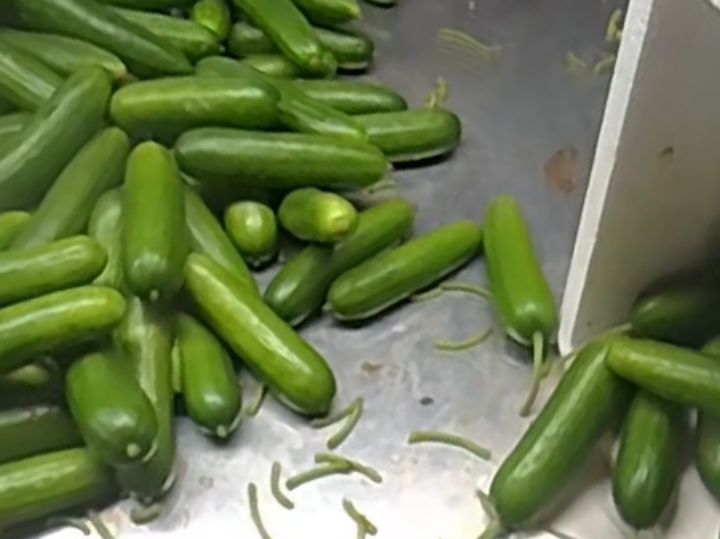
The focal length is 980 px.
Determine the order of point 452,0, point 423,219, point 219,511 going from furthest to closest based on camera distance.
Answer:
point 452,0 → point 423,219 → point 219,511

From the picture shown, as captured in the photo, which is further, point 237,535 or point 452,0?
point 452,0

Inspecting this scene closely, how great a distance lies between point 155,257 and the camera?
0.524 m

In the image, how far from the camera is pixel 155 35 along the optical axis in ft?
2.239

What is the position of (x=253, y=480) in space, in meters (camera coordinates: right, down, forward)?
(-0.057, 0.112, 0.523)

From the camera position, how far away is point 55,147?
0.607 meters

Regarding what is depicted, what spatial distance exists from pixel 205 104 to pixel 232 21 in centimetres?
16.4

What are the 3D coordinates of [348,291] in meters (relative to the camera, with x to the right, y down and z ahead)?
(-0.007, 0.013, 0.581)

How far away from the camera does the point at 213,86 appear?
0.610 m

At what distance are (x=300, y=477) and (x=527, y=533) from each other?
122mm

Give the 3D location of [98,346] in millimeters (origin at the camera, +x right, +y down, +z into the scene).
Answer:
(-133, 39, 507)

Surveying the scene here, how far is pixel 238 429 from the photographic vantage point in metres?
0.543

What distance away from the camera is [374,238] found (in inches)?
23.74

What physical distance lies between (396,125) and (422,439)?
231mm

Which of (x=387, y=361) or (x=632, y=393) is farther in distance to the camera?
(x=387, y=361)

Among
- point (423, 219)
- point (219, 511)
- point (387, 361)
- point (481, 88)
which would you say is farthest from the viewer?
point (481, 88)

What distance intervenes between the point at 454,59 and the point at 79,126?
29.9cm

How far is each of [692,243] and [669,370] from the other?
2.96 inches

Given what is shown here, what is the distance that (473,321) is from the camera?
593mm

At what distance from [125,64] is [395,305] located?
237 mm

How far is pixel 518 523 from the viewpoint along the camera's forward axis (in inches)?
19.23

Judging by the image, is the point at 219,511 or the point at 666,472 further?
the point at 219,511

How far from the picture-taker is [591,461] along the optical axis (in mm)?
499
